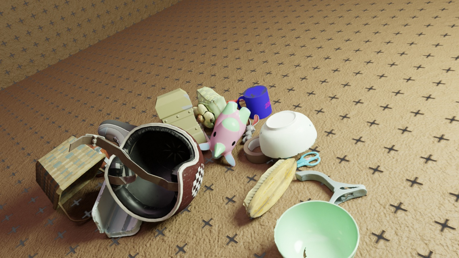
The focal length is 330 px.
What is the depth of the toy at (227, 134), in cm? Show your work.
Edges: (236, 103), (213, 158)
Actual size: about 17.7 cm
Size in the image = sqrt((236 - 213)^2 + (158 - 103)^2) = 60 px
Depth = focal length * actual size / size in the image = 330 * 17.7 / 60 = 97.3 cm
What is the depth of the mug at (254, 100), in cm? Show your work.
Edges: (236, 102), (270, 102)
Actual size: about 11.1 cm
Size in the image = 270 - 236 = 34 px
Depth = focal length * actual size / size in the image = 330 * 11.1 / 34 = 107.7 cm
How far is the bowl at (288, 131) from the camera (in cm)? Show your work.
Edges: (259, 134), (317, 134)
Actual size: about 15.2 cm
Size in the image = 317 - 259 = 58 px
Depth = focal length * actual size / size in the image = 330 * 15.2 / 58 = 86.5 cm
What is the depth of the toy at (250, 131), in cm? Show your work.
Edges: (255, 114), (244, 142)
Actual size: about 9.3 cm
Size in the image = sqrt((255 - 244)^2 + (142 - 114)^2) = 30 px
Depth = focal length * actual size / size in the image = 330 * 9.3 / 30 = 102.3 cm
